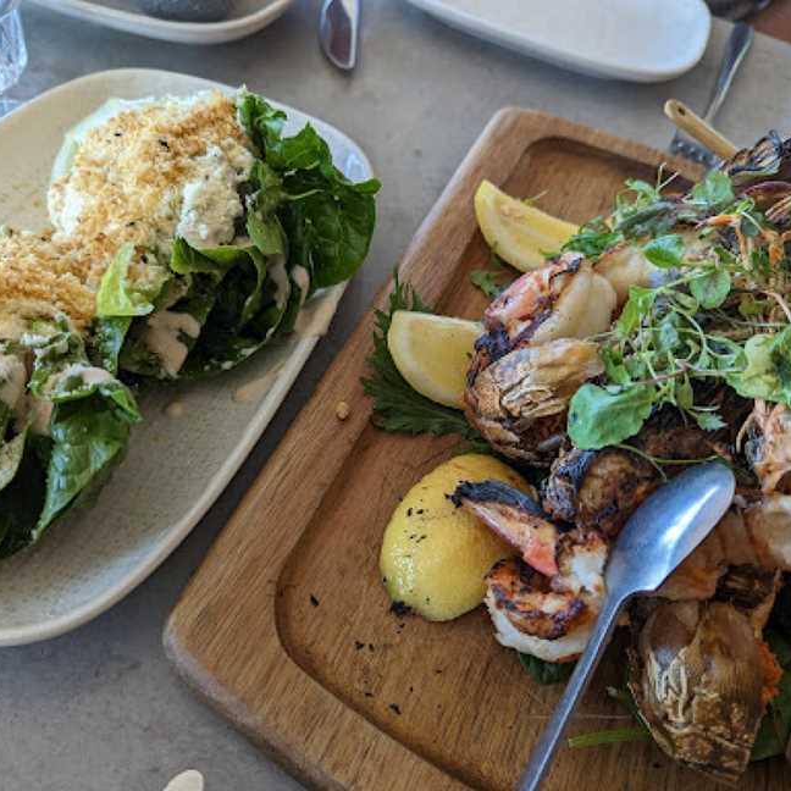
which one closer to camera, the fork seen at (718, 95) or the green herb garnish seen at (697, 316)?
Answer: the green herb garnish
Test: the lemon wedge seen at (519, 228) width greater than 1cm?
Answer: yes
